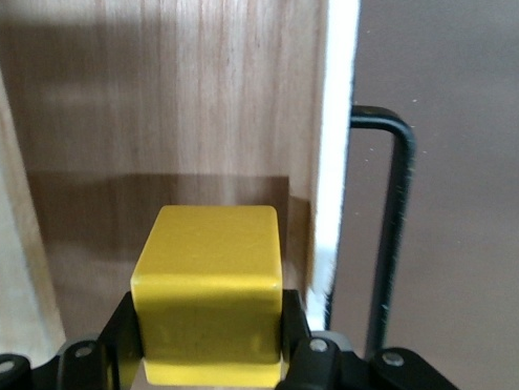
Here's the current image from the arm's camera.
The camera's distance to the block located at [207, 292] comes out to thirteen centimetres.
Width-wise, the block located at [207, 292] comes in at five centimetres.
